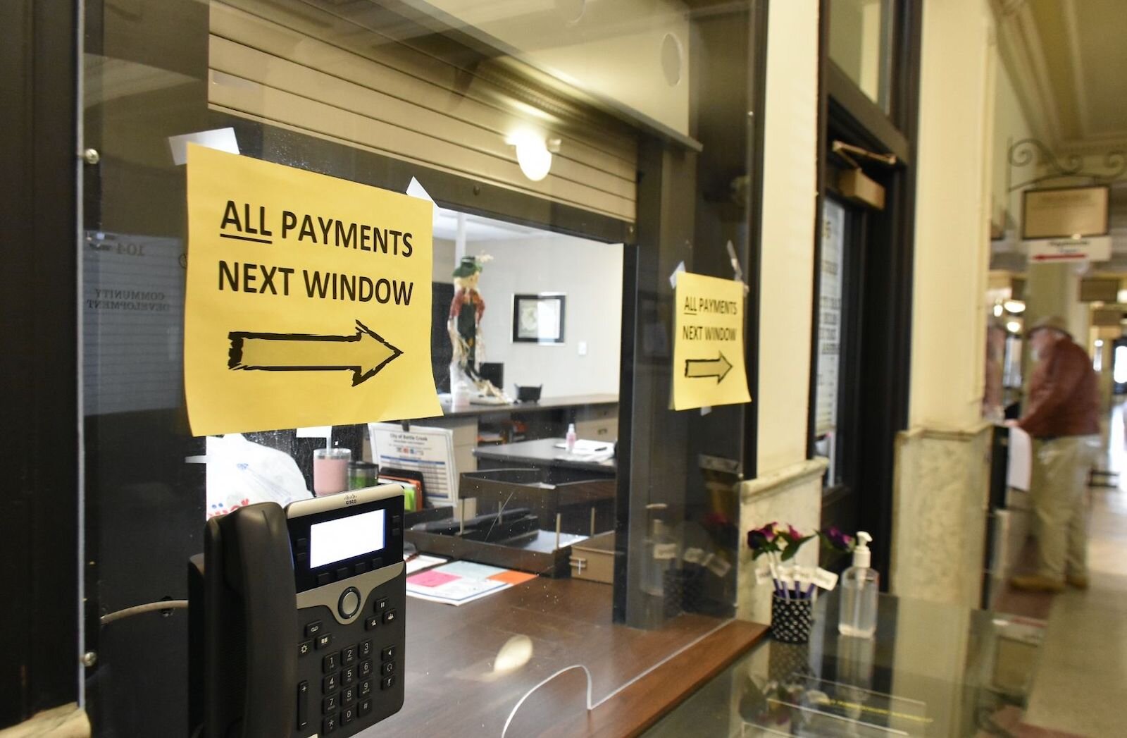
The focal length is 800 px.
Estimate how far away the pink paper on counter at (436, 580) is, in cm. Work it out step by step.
Edge pixels: (407, 578), (459, 578)
Actual size: about 6.2 cm
Apparent size = 459 - 407 = 52 px
Depth = focal length * actual size / apparent size = 800 * 6.2 / 52 = 95.4 cm
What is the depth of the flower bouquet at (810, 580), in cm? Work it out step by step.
Edge pixels: (791, 525), (791, 644)
Actual size: about 23.1 cm
Apparent size = 644 - 525 = 119 px
Depth = focal length * actual size / apparent size = 800 * 23.1 / 119 = 155.3 cm
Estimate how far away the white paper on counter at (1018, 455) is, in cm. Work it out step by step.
Edge pixels: (1020, 428), (1018, 490)
Actual size: about 35.8 cm
Apparent size = sqrt((1020 - 1018)^2 + (490 - 428)^2) = 62 px
Depth = focal length * actual size / apparent size = 800 * 35.8 / 62 = 461.9 cm
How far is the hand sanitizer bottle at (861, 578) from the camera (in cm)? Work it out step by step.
Edge pixels: (861, 531), (857, 637)
Actual size: about 21.7 cm
Apparent size = sqrt((861 - 857)^2 + (637 - 531)^2) = 106 px
Depth = focal length * actual size / apparent size = 800 * 21.7 / 106 = 163.8 cm
